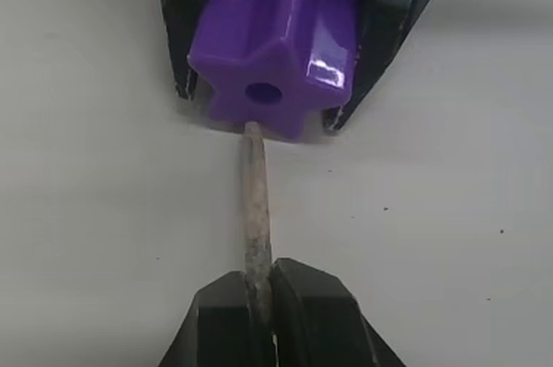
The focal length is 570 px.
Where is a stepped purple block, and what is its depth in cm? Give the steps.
Location: (273, 48)
Opposite edges: (205, 7), (355, 45)
Apparent size = √((355 - 205)² + (45 - 7)²) = 155 px
True size ≈ 3.1 cm
Distance from the camera = focal length × true size / apparent size = 570 × 3.1 / 155 = 11.4 cm
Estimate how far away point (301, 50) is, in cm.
10.8
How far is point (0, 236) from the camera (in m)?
0.124
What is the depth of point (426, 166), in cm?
12.8
